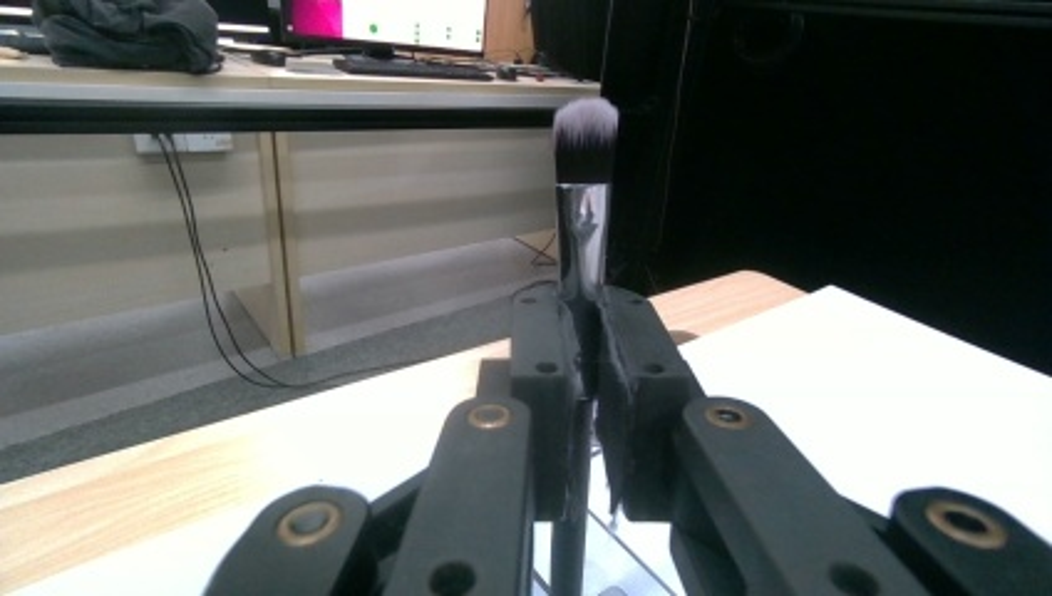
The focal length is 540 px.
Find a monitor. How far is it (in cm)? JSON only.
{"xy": [410, 26], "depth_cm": 161.9}
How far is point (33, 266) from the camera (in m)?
1.034
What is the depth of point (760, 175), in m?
1.420
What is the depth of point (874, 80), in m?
1.168
